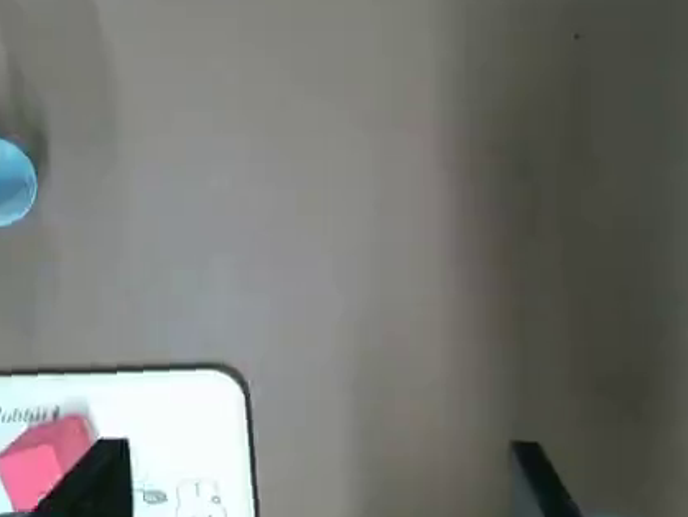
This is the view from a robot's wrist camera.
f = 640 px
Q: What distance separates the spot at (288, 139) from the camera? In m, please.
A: 0.587 m
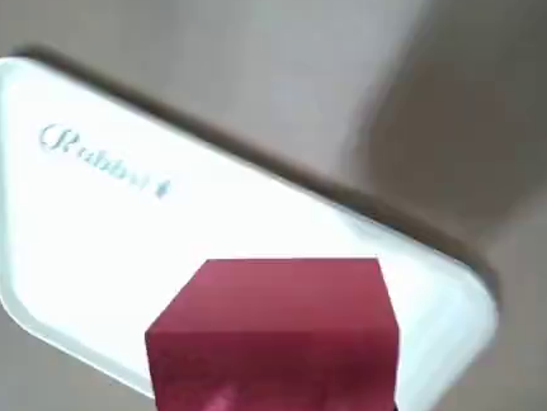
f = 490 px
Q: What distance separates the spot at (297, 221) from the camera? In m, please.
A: 0.262 m
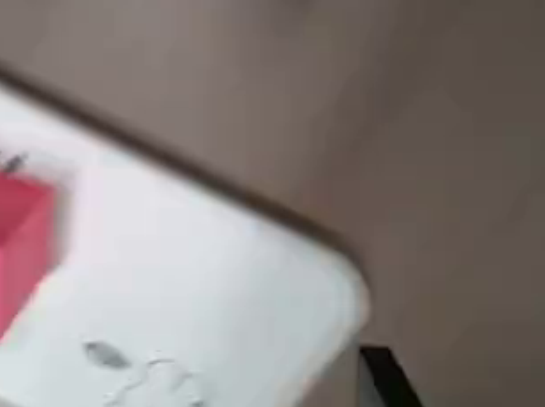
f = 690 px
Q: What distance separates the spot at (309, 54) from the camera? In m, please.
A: 0.313 m
